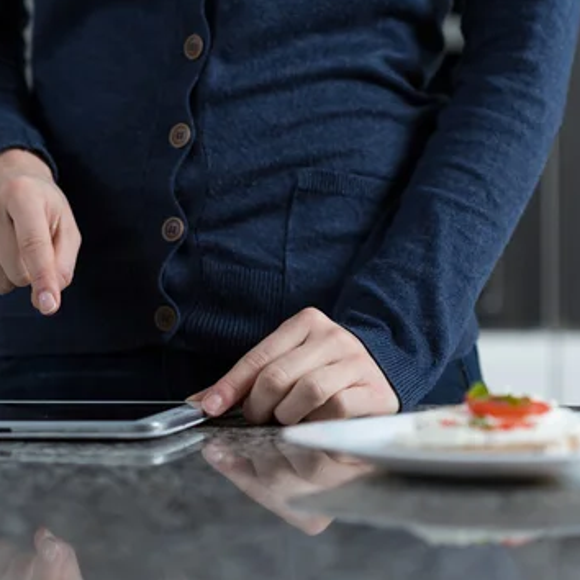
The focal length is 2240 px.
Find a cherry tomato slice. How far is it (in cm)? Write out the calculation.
Pixel: (507, 408)
Endpoints: (469, 407), (549, 410)
Size in the image = √((549 − 469)² + (410 − 407)²) = 80 px
True size ≈ 4.2 cm
Depth = focal length × true size ÷ size in the image = 2240 × 4.2 ÷ 80 = 117.6 cm
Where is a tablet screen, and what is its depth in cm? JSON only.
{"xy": [12, 412], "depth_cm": 139.2}
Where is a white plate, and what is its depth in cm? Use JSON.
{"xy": [457, 462], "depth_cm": 110.6}
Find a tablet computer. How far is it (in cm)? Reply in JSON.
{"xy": [10, 421], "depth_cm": 132.5}
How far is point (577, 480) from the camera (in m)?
1.09
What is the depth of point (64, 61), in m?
1.83
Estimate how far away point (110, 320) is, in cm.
177.7
